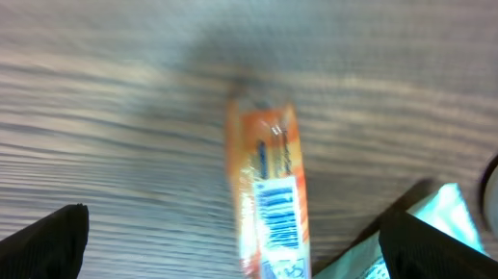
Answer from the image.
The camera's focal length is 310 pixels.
- How far forward along the approach axis does the orange pouch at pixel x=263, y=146 sit relative to the gripper's fingertips?
- Approximately 2.4cm.
- how far ahead along the gripper direction is the teal packet
- Still 4.7cm.
- I'm trying to aim at the orange pouch — tell me the sideways and up/down shift.
- You'd go 1.0cm right and 1.2cm up.
- L/R offset to the teal packet from the tips?
- That's 10.1cm right.
